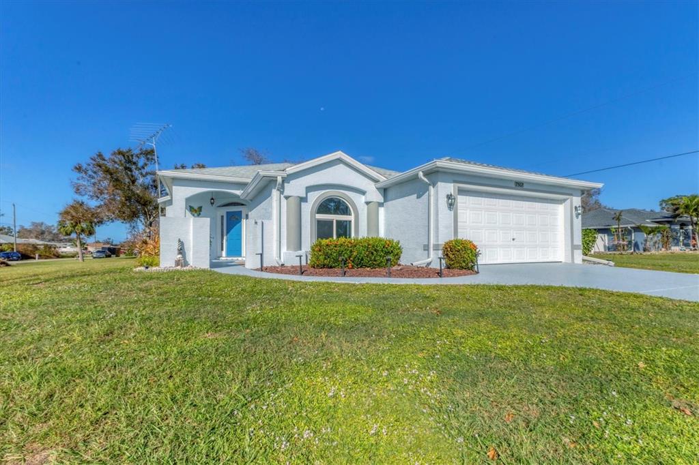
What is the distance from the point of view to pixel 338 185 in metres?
11.8

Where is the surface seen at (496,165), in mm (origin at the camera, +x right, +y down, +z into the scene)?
(6335, -2896, 12648)

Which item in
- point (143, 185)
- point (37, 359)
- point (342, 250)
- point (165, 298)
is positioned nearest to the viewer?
point (37, 359)

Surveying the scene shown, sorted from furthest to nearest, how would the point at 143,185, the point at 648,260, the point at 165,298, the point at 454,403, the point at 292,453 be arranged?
the point at 143,185, the point at 648,260, the point at 165,298, the point at 454,403, the point at 292,453

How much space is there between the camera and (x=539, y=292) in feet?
19.3

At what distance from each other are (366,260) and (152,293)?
5.99 m

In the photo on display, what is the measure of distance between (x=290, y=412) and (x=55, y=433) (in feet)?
5.24

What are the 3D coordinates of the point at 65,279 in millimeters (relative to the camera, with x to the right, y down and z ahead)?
(-7420, 1223, 7684)

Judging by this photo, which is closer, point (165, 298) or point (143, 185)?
point (165, 298)

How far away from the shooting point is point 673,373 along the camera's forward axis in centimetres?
271

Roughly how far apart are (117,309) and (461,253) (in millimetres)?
8645

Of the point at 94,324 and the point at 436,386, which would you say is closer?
the point at 436,386

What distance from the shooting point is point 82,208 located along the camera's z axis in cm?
2528

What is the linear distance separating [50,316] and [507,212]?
12.7 m

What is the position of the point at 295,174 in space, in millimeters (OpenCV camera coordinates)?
(-2034, -2162, 11008)

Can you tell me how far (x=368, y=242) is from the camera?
984 cm

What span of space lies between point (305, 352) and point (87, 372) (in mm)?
1965

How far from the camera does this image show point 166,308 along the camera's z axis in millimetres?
4516

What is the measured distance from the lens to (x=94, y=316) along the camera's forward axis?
4.05 meters

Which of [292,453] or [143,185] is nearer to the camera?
[292,453]

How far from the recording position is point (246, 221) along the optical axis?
35.6 feet

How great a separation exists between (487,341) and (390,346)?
1122 millimetres

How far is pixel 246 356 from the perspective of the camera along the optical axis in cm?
293
